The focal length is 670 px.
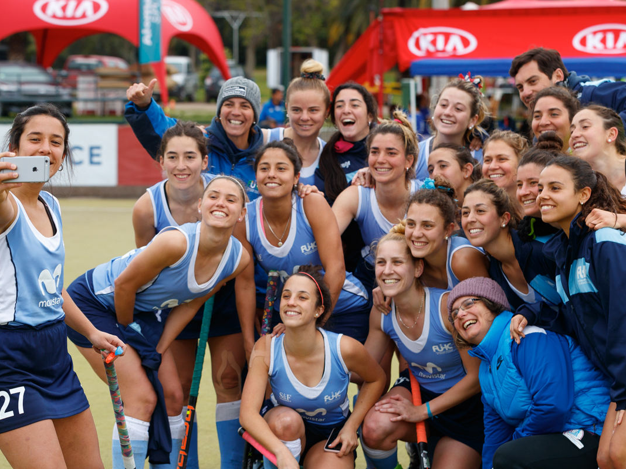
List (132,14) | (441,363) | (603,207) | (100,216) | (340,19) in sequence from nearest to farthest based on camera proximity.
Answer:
(603,207)
(441,363)
(100,216)
(132,14)
(340,19)

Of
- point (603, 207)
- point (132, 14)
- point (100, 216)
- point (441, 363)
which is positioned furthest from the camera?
point (132, 14)

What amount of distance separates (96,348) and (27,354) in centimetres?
38

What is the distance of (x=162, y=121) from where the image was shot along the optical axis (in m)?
4.24

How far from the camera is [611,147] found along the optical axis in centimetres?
336

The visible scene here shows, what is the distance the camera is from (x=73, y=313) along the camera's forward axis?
297 centimetres

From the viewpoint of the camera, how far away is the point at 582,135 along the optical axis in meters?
3.34

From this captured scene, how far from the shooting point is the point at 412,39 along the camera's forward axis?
1047 centimetres

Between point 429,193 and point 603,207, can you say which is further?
point 429,193

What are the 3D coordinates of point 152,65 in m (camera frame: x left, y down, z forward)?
(4.06, -4.29, 16.97)

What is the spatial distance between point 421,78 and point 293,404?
51.0 ft

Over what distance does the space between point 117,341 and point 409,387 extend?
1565 millimetres

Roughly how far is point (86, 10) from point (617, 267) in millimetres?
17825

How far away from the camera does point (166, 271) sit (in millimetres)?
3391

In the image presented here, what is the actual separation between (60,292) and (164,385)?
3.21ft

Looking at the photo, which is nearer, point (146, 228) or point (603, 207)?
point (603, 207)

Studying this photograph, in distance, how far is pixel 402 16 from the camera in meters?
10.4

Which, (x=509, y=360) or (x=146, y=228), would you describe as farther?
(x=146, y=228)

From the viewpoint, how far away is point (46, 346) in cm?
271

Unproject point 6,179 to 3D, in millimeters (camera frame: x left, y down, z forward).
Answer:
(1075, -194, 2336)

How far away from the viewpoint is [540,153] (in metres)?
3.19

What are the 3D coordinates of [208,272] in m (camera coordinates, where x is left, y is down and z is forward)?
(0.54, 0.20, 3.45)

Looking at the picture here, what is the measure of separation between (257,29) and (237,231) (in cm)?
3941
